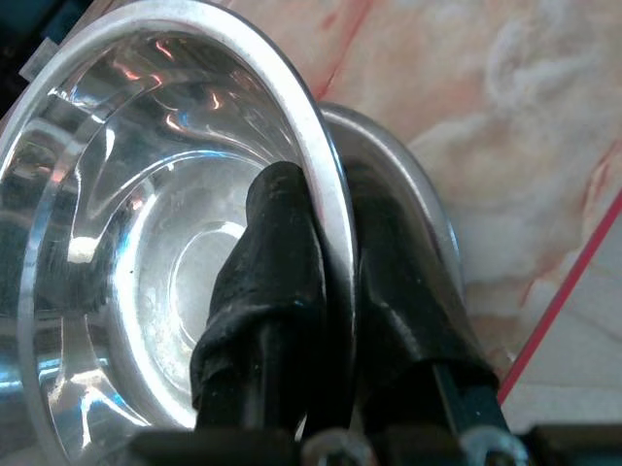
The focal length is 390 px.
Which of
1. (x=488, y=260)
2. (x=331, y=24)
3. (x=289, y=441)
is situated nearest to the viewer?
(x=289, y=441)

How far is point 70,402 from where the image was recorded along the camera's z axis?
5.57 inches

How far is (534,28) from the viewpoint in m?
0.159

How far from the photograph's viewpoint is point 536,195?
126 mm

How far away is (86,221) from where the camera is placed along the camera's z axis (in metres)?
0.151

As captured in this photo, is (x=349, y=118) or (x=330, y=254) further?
(x=349, y=118)

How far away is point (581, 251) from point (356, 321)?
0.288 feet

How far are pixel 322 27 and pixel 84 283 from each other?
20.0 centimetres

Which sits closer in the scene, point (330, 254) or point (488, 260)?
point (330, 254)

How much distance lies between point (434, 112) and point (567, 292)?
3.57 inches

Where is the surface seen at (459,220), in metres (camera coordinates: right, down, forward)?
(0.052, -0.003, 0.137)

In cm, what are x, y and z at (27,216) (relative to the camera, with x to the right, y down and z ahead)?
(-10.5, -0.5, 14.5)

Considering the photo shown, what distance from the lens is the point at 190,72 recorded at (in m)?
0.112

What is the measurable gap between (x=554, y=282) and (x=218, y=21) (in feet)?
0.362

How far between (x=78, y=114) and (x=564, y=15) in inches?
7.26

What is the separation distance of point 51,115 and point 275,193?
0.105 meters

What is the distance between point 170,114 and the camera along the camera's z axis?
131 millimetres

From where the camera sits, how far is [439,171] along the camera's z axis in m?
0.151

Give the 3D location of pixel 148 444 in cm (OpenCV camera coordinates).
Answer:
(-2.2, 2.9, 5.3)

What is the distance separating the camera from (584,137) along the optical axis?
0.415 feet

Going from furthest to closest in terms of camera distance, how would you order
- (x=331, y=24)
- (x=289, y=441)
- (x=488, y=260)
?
(x=331, y=24), (x=488, y=260), (x=289, y=441)

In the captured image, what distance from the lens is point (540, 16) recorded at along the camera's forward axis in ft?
0.524

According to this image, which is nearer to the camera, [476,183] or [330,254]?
[330,254]
